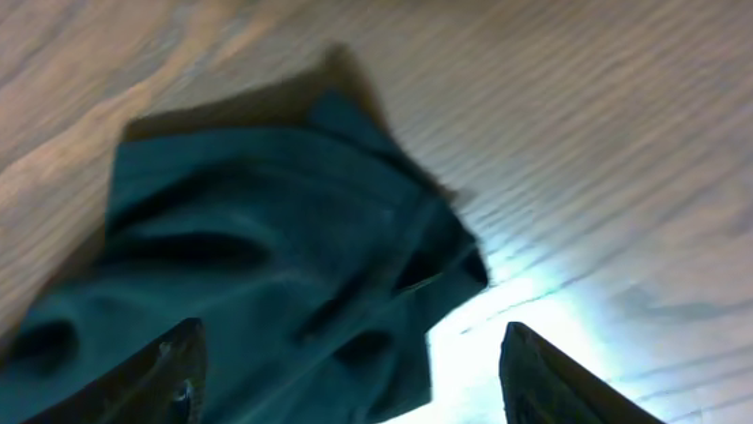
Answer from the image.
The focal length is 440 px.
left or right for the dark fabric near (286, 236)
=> The answer is left.
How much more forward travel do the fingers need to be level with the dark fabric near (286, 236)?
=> Roughly 9.9cm.
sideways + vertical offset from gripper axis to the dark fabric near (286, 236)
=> Move the gripper 3.1cm to the left and 2.8cm down.
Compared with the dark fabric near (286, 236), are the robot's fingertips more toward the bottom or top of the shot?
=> The robot's fingertips are nearer the bottom of the shot than the dark fabric near (286, 236).
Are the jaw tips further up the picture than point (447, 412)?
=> Yes.
